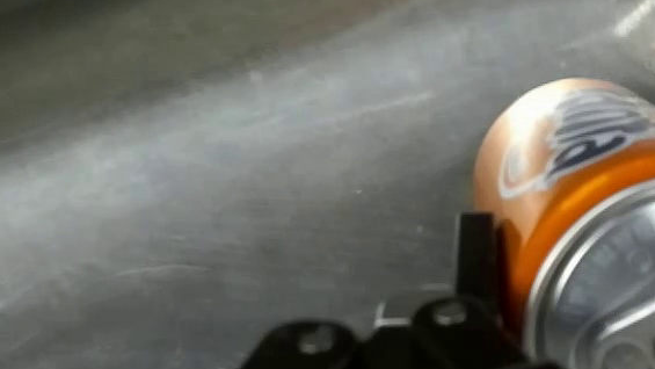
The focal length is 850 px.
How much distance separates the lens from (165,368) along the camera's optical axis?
10.81 inches

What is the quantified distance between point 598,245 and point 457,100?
0.116m

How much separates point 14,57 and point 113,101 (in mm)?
28

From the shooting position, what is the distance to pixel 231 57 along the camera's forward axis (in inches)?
9.80

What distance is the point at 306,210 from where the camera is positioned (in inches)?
10.12

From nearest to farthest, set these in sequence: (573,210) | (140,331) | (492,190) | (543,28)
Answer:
(573,210) < (492,190) < (543,28) < (140,331)

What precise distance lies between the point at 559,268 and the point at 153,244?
0.158 m

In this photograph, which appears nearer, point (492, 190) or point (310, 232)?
point (492, 190)

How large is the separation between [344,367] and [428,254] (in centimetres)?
14.3

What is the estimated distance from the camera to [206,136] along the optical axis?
0.256 metres

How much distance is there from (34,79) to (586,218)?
0.584 ft

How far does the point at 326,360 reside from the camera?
0.114 m

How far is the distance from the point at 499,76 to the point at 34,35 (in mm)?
128

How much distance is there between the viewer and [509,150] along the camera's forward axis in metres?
0.178

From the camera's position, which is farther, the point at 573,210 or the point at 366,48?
the point at 366,48

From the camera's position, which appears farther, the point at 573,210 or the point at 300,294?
the point at 300,294

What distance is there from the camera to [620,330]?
0.439ft

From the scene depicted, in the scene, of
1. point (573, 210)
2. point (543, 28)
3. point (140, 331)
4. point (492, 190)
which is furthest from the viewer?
point (140, 331)

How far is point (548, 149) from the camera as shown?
0.522ft

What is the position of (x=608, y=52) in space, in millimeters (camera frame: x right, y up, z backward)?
(79, 38, -232)

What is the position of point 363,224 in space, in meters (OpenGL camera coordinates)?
(0.011, -0.012, -0.255)

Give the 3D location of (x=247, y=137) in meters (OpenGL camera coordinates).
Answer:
(-0.022, 0.014, -0.254)

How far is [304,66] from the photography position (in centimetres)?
24.7
